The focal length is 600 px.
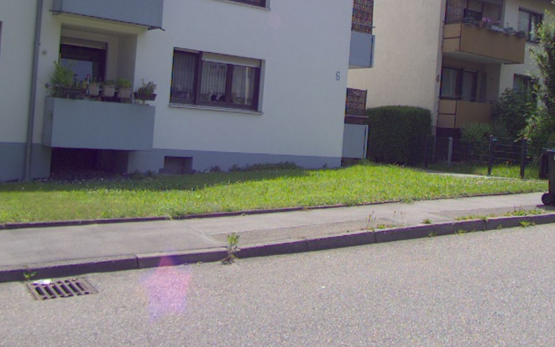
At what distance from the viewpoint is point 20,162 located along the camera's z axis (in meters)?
12.1

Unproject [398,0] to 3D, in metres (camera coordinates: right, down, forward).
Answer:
(4.70, -6.50, 23.23)

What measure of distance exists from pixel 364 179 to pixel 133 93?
5.41 meters

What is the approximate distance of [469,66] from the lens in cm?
2483

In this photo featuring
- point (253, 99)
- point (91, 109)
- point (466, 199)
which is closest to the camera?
point (466, 199)

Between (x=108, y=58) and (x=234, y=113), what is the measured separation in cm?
340

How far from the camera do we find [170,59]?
14.4 m

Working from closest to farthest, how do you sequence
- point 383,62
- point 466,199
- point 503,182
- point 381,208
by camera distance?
point 381,208 < point 466,199 < point 503,182 < point 383,62

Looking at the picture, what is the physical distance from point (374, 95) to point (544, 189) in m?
14.4

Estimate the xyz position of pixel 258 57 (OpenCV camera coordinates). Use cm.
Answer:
(-52, -296, 1561)

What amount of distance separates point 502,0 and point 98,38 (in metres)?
17.1

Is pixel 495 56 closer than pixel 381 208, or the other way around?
pixel 381 208

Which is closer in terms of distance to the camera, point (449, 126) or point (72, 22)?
point (72, 22)

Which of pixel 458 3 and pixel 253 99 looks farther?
pixel 458 3

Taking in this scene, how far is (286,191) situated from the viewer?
350 inches

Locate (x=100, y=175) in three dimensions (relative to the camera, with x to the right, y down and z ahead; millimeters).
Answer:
(-3255, 24, 10842)

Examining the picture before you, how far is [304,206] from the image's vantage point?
8157mm

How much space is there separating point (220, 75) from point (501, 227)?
30.5 ft

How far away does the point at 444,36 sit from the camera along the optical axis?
2172 centimetres

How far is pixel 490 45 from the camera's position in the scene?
22.4 metres

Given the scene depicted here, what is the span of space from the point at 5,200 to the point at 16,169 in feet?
17.0

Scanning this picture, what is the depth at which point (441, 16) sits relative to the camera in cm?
2202

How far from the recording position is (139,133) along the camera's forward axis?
12928mm
